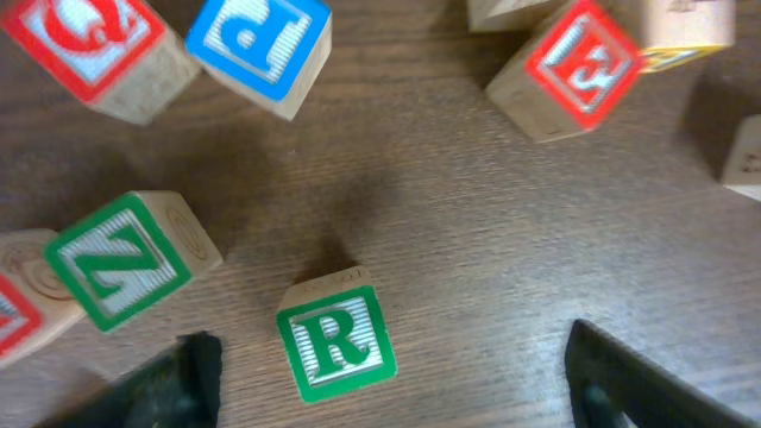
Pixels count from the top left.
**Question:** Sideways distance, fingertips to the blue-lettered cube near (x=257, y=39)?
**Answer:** Left: 3.4 cm.

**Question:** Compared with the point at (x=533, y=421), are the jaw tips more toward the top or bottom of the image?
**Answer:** Top.

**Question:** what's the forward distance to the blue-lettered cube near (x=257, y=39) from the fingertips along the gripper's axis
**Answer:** ~4.7 cm.

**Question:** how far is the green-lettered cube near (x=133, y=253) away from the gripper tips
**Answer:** ~7.3 cm.

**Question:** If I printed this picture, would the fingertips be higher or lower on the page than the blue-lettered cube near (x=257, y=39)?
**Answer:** Lower.

